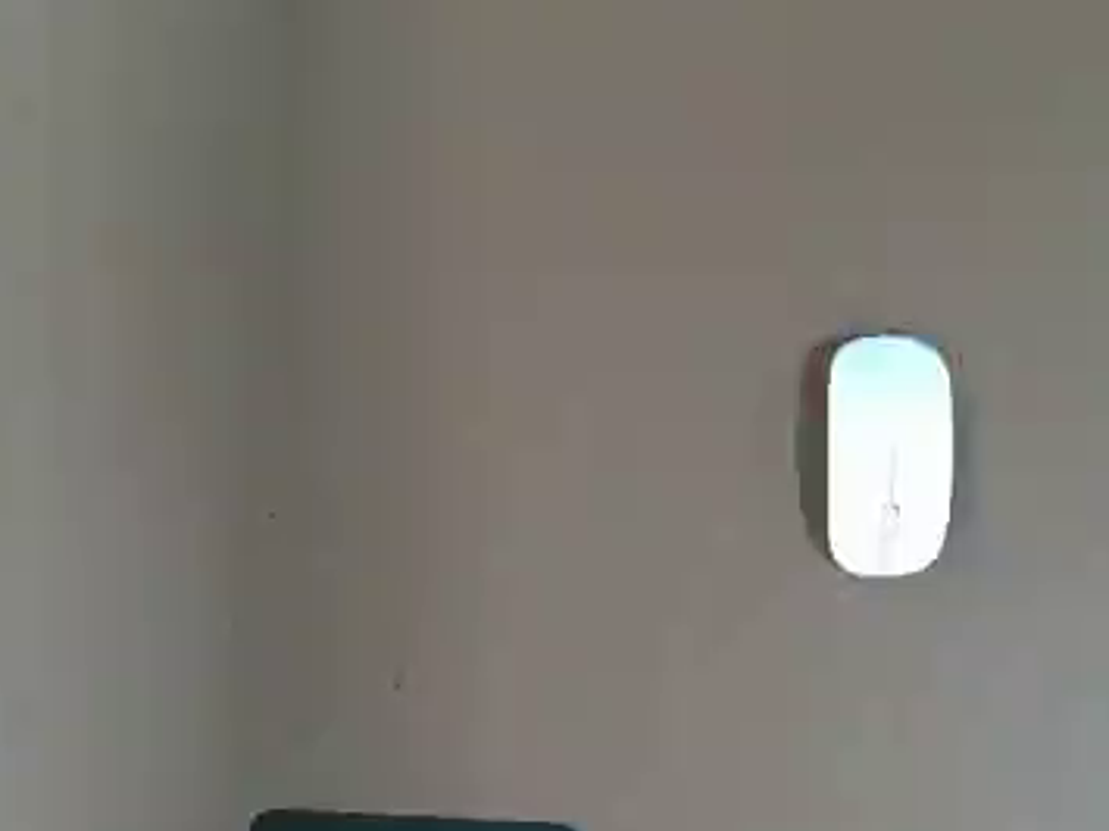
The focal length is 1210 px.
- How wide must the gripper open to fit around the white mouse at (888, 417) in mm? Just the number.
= 58
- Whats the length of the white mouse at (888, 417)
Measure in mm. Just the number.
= 114
